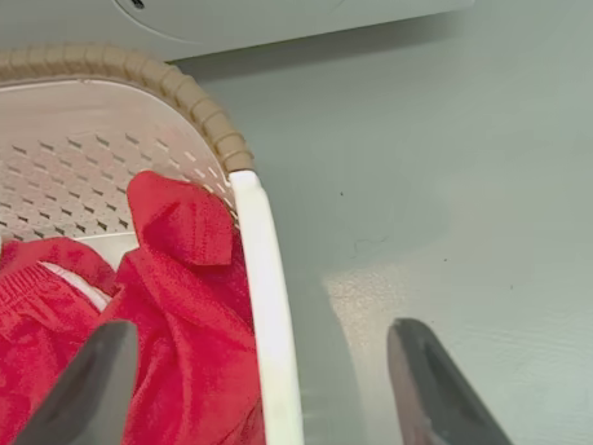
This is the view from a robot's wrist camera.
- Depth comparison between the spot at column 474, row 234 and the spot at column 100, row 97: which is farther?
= spot at column 474, row 234
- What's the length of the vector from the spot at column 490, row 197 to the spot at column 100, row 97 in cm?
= 20.2
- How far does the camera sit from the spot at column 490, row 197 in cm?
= 34.1
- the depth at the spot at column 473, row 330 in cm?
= 31.9
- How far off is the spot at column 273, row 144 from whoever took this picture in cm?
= 37.2
